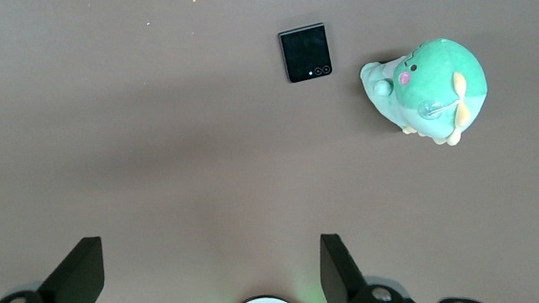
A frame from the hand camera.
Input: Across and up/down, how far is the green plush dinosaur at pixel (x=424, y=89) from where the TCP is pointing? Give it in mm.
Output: Right: 239 millimeters and up: 50 millimeters
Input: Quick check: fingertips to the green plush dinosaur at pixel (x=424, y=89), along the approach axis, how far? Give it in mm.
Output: 280 millimeters
